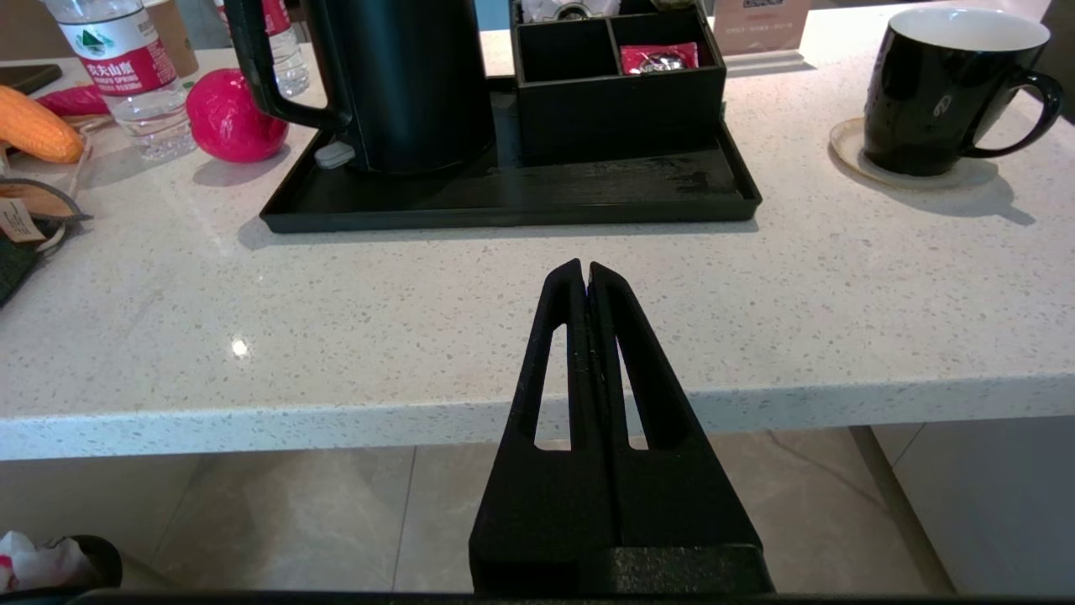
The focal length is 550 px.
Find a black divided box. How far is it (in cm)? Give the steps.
Position in the image: (599, 112)
Edge pixels: (516, 82), (726, 69)
Apparent span = √((726 - 516)² + (82 - 69)²) = 210 px
Real span ≈ 16.5 cm
Distance = focal length · real span / apparent span = 550 · 16.5 / 210 = 43.2 cm
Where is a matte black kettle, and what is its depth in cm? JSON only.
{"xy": [397, 47], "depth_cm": 38.8}
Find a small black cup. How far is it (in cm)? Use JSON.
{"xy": [957, 55], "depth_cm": 34.6}
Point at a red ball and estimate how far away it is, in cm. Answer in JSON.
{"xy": [240, 135], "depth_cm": 45.2}
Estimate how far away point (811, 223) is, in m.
0.381
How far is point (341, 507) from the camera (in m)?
1.226
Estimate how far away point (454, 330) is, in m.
0.323
